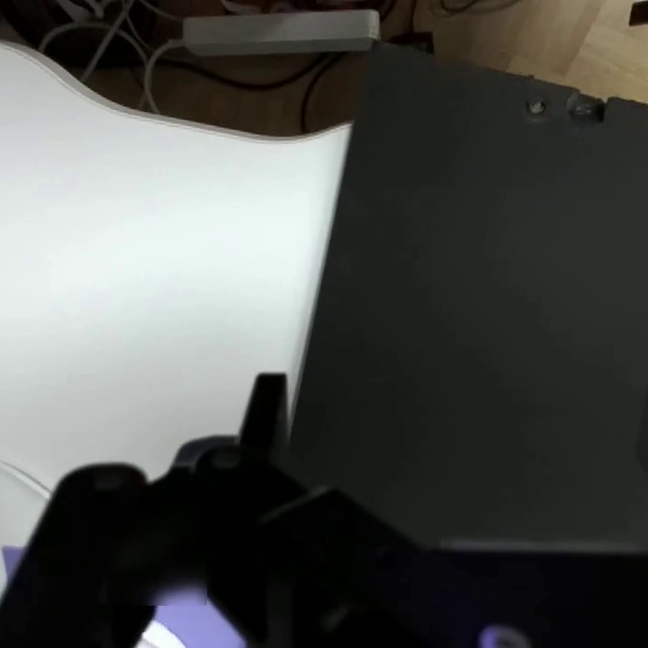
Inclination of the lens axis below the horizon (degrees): 67
